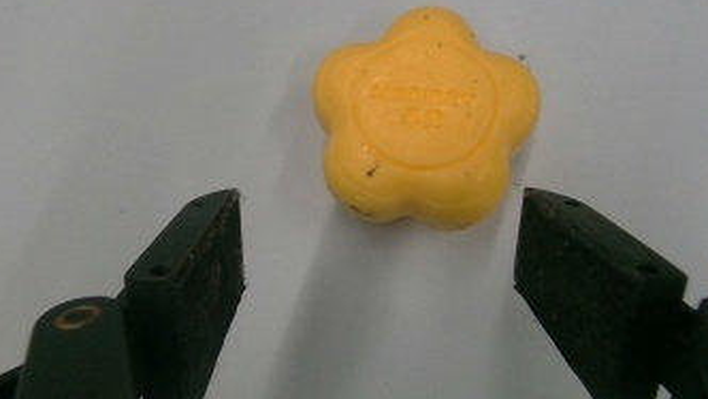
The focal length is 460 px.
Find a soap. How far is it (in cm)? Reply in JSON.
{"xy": [425, 116], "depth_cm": 12.2}
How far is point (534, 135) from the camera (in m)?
0.15
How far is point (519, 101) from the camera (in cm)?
12.4
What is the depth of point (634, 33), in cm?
15.2
